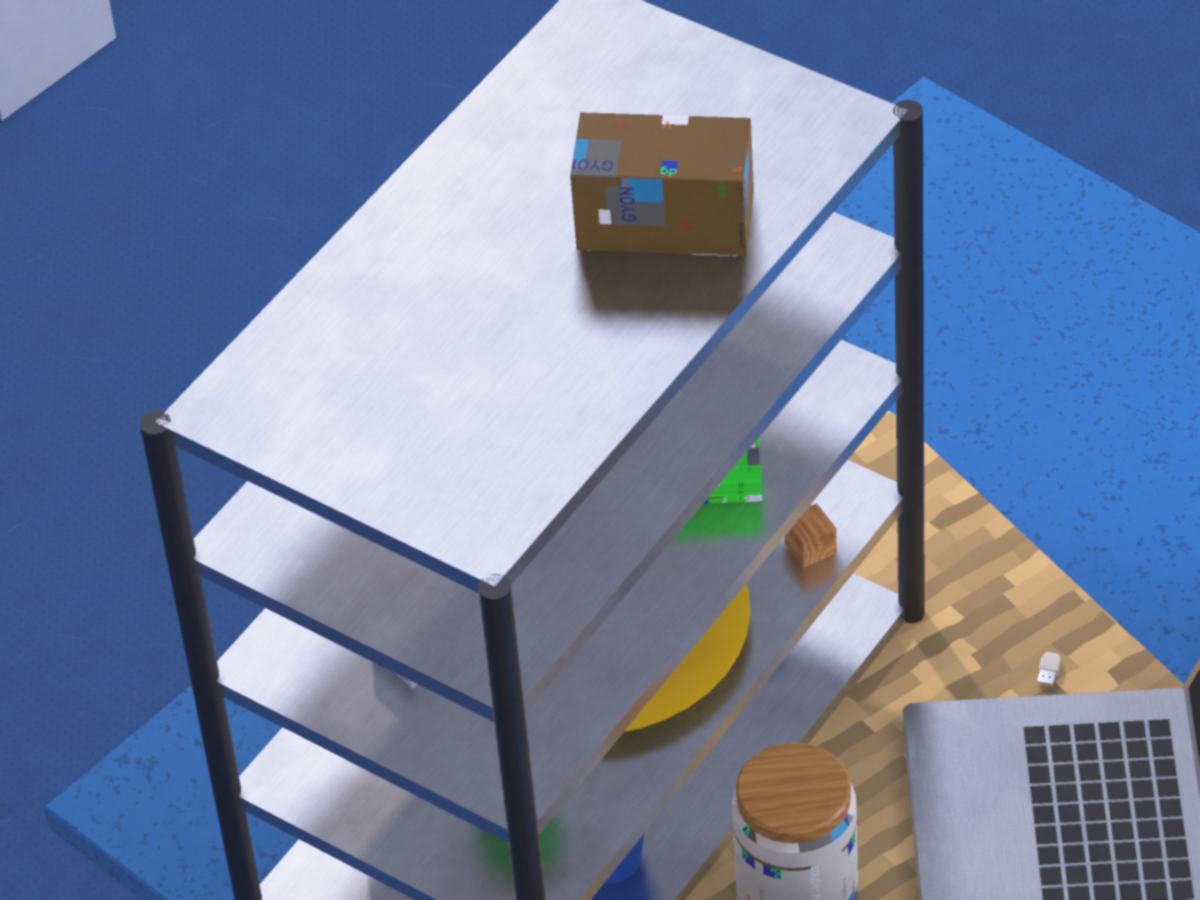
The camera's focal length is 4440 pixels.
Looking through the camera, the surface at column 178, row 738 is about eleven feet away.
The 3D distance between the USB stick at column 1048, row 669 and the jar at column 795, row 826 comes to one foot.
The 3D distance between the surface at column 930, row 897 and the block at column 812, row 537 comes to one foot.
